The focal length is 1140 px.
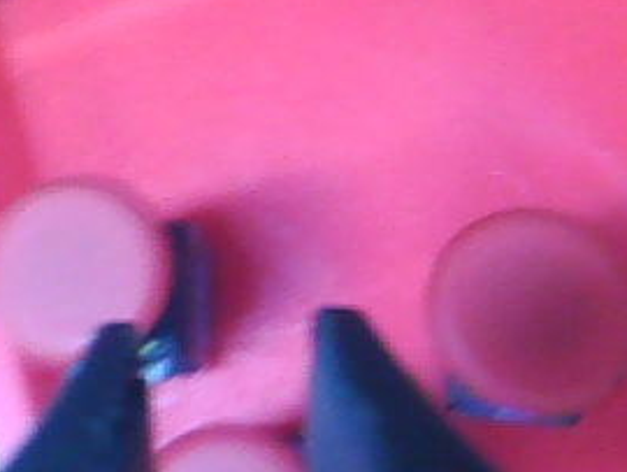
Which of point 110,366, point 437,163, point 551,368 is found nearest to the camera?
point 110,366

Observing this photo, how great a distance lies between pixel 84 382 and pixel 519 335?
0.129m

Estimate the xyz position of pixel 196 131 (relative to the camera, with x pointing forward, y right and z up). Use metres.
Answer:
(0.304, -0.031, 0.028)

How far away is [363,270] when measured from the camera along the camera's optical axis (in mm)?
294

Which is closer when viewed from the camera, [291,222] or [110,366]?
[110,366]

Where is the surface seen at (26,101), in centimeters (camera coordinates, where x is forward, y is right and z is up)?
(30.9, -7.9, 3.7)

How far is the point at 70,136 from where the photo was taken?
0.307 m

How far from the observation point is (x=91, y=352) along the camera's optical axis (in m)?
0.105

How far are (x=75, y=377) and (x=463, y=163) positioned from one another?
209mm

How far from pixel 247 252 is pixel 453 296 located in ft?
0.300

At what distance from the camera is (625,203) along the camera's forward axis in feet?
0.959

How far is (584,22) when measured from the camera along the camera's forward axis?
0.301 m

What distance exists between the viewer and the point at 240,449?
214 millimetres

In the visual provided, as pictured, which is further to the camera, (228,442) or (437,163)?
(437,163)

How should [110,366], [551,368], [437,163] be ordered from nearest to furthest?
[110,366] → [551,368] → [437,163]

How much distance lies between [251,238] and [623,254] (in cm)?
9.2

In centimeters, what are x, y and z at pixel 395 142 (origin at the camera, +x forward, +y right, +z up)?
(29.9, 2.1, 2.4)

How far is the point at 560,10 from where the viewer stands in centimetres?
30.2

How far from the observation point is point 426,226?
0.295m

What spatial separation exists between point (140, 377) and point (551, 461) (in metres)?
0.199

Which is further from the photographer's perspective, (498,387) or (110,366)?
(498,387)

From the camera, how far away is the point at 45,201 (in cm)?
22.5

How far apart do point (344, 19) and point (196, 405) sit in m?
0.108
